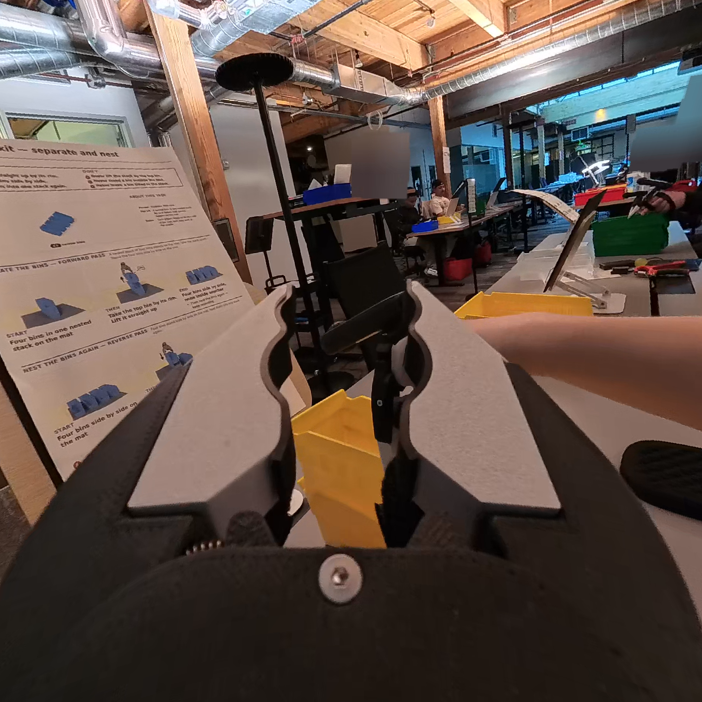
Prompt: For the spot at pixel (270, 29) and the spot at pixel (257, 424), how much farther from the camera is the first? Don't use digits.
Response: Two thousand six hundred forty-two millimetres

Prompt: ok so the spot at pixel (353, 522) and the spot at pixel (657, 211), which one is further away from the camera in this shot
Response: The spot at pixel (657, 211)

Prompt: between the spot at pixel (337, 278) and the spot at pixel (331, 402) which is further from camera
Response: The spot at pixel (337, 278)

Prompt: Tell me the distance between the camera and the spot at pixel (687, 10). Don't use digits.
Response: Four thousand two hundred twenty millimetres

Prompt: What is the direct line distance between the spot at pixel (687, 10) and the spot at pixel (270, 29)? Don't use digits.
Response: Five thousand two hundred ninety millimetres

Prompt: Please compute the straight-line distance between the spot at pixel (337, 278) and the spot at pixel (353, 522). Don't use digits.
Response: Eight hundred fifty millimetres

